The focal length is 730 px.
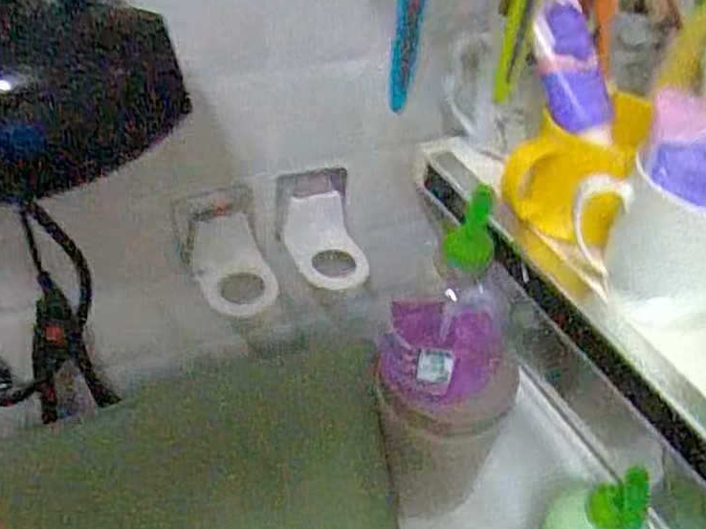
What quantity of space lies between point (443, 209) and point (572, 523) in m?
0.24

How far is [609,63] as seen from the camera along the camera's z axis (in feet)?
1.64

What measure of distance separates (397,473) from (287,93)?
0.29 meters

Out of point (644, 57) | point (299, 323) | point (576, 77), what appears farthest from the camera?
point (299, 323)

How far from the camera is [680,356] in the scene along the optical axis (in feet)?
1.36

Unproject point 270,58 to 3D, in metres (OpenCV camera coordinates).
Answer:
(-0.051, -0.124, 0.455)

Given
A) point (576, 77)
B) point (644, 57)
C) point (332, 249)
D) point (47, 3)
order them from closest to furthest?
point (47, 3) → point (576, 77) → point (644, 57) → point (332, 249)

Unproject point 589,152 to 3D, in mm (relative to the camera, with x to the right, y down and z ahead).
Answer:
(131, -61, 422)

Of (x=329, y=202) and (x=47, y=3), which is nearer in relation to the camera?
(x=47, y=3)

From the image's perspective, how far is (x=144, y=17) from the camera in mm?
360

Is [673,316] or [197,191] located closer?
[673,316]

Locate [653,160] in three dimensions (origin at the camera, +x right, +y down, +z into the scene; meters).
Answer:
(0.148, -0.050, 0.375)

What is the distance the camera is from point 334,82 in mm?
519

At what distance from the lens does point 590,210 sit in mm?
408

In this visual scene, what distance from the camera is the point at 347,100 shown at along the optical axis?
1.775 ft

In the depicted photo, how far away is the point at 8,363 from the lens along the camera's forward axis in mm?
515

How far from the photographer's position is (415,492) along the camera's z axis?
1.850 feet

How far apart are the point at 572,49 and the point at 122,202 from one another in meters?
0.30

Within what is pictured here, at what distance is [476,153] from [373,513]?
28.6 centimetres

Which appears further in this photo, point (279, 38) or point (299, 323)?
point (299, 323)

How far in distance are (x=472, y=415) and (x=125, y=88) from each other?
1.085 ft

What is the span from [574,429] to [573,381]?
1.62 inches

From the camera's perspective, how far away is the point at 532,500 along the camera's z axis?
61.2 centimetres
